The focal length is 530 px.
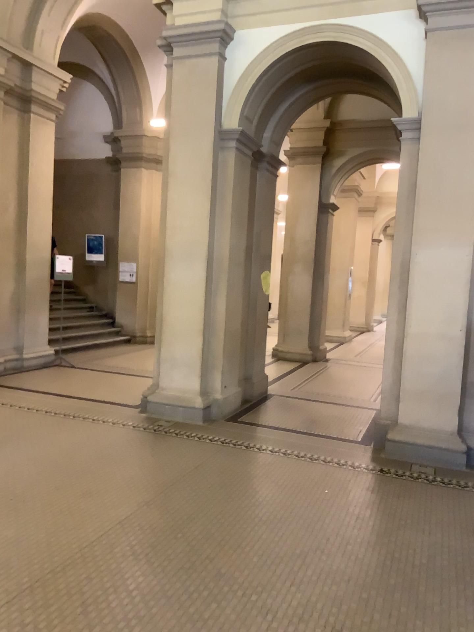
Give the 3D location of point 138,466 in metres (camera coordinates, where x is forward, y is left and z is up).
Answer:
(4.30, 0.79, -1.28)

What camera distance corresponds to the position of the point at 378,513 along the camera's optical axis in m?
3.70

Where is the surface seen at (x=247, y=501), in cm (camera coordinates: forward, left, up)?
(377, -8, -137)

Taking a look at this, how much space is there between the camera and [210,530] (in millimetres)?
3307

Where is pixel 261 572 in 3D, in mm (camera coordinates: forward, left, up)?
(2889, -140, -1439)

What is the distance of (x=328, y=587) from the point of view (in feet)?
9.16

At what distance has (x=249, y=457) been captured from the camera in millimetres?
4637

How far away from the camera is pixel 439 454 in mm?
4641

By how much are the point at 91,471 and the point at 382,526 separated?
2207 millimetres

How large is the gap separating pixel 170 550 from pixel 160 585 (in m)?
0.34

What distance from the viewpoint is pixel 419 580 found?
2.91 metres

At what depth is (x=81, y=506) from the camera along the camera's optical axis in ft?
11.6

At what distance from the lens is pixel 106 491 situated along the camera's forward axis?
3803mm

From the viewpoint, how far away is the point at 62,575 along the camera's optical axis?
2.75m
